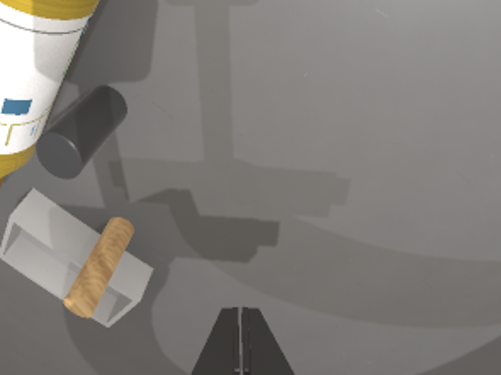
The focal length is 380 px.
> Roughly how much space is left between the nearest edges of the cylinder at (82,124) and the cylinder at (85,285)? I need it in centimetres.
7.6 centimeters
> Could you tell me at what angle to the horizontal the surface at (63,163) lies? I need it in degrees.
0 degrees
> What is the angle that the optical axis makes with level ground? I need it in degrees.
52 degrees
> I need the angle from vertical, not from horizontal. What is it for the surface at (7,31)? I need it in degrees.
71 degrees
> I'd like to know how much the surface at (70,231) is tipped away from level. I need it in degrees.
90 degrees
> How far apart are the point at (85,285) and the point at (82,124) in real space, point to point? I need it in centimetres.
10.3 centimeters
